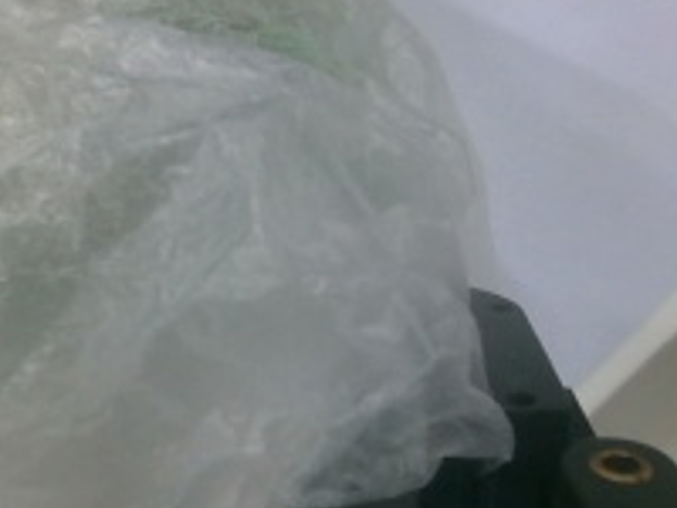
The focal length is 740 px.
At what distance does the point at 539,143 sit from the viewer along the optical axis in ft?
0.732

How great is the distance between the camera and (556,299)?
0.198 meters

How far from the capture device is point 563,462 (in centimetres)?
7.0

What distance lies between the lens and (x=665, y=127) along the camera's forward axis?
215 mm

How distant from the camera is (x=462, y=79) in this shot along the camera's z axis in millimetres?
241

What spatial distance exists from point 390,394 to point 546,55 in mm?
188

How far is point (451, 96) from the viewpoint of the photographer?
0.228m

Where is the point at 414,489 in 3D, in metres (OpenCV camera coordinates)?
(0.008, 0.023, 0.070)

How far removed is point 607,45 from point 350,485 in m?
0.205

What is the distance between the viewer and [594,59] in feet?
0.764

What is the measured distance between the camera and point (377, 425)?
0.247 ft

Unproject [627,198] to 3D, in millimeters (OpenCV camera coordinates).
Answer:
(83, -16, 208)

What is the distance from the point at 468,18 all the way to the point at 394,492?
214 millimetres

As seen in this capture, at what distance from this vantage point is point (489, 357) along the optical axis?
0.294 feet

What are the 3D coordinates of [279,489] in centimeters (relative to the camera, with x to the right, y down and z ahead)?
(-0.6, 2.3, 7.0)
